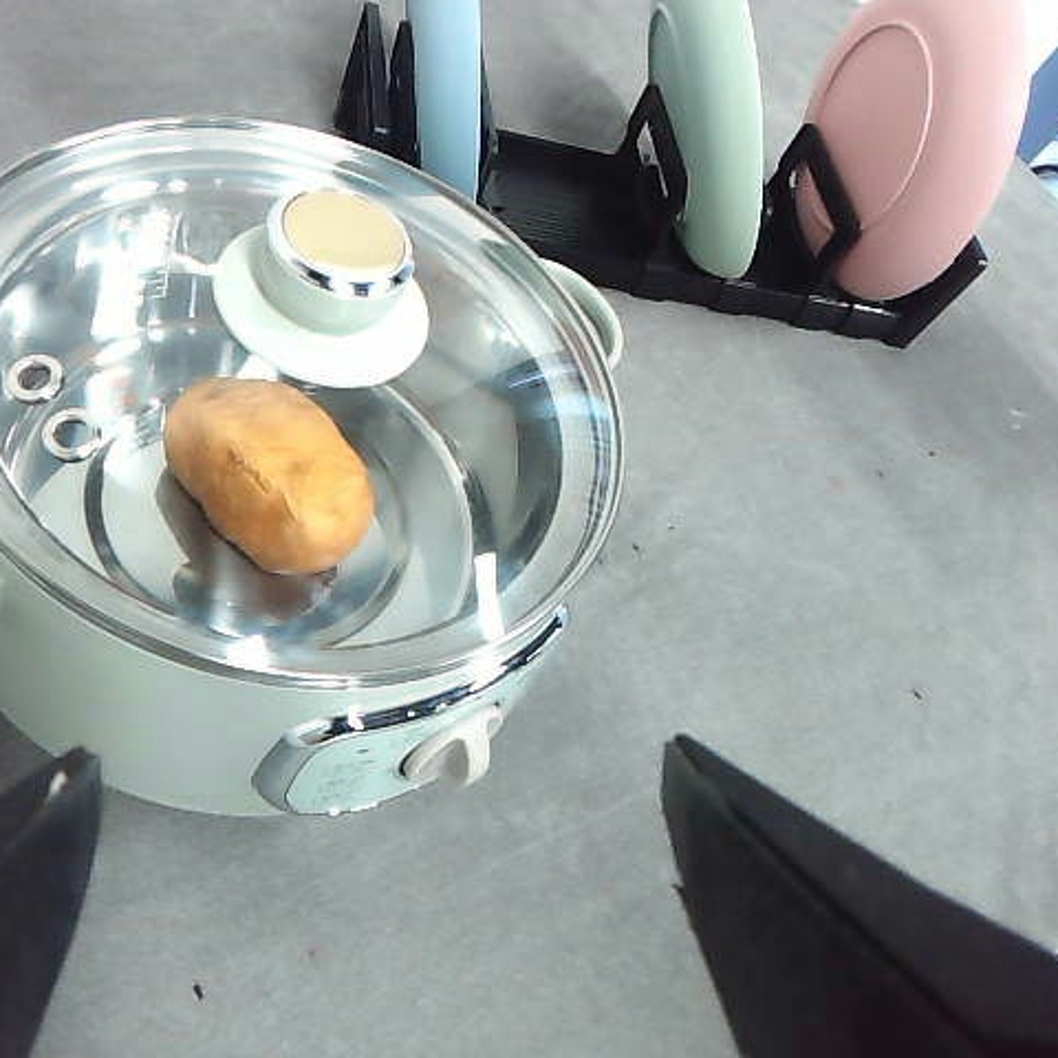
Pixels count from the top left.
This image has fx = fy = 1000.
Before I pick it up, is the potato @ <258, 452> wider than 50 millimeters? Yes
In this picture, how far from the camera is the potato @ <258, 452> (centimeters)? About 37.1 centimeters
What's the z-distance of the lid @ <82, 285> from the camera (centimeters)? About 38.4 centimeters
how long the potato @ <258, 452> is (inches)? About 3.5 inches
